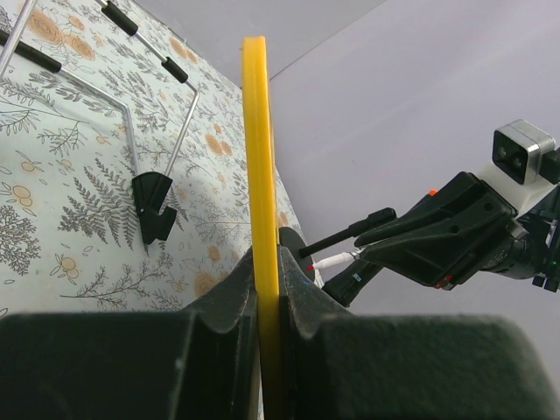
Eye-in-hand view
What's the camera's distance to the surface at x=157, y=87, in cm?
The surface at x=157, y=87 sits 47.3cm from the camera.
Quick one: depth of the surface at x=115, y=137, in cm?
The depth of the surface at x=115, y=137 is 35.2cm.
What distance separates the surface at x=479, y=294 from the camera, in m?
The camera is separated from the surface at x=479, y=294 by 0.614m.
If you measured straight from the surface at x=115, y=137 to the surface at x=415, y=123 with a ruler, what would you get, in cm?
The surface at x=115, y=137 and the surface at x=415, y=123 are 57.6cm apart.
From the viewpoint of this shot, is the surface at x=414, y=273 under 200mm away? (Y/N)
N
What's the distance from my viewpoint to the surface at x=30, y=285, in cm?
The range from the camera to the surface at x=30, y=285 is 21.7cm.
